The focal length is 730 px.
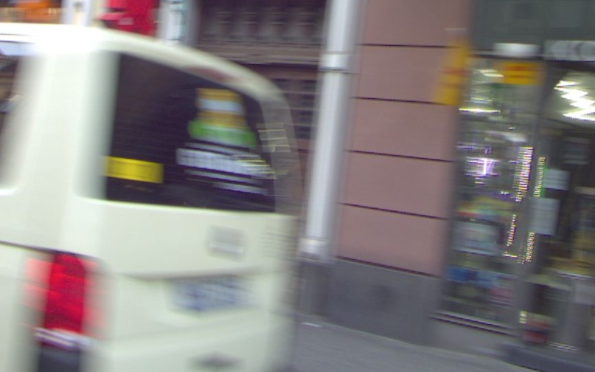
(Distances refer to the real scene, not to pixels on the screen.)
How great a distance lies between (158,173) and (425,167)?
168 inches

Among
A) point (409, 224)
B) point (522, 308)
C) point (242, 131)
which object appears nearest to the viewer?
point (242, 131)

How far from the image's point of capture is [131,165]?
2616 mm

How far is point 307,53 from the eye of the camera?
756 centimetres

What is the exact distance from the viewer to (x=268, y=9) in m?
7.88

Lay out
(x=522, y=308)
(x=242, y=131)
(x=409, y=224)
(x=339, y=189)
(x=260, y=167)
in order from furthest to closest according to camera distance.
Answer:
(x=339, y=189) → (x=409, y=224) → (x=522, y=308) → (x=260, y=167) → (x=242, y=131)

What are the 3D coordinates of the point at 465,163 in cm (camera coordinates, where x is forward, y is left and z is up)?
(659, -148, 20)

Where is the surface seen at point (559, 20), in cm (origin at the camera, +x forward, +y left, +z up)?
(613, -214, 131)

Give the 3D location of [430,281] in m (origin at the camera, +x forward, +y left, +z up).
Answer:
(6.50, -1.15, -0.80)

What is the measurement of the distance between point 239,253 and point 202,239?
0.92 feet

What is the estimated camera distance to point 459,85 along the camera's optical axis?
6286 mm

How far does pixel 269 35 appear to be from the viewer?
25.8 feet

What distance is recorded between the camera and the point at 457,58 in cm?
604

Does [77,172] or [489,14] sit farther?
[489,14]

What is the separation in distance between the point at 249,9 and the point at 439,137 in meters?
2.77

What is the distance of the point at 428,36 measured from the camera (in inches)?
259

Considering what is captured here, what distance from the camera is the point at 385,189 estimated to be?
22.0 feet

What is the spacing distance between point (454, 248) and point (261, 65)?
2804 mm

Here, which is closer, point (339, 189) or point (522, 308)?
point (522, 308)

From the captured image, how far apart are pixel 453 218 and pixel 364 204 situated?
81 cm

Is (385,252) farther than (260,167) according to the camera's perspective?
Yes

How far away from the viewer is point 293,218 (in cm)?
381

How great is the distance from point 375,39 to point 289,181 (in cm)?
340
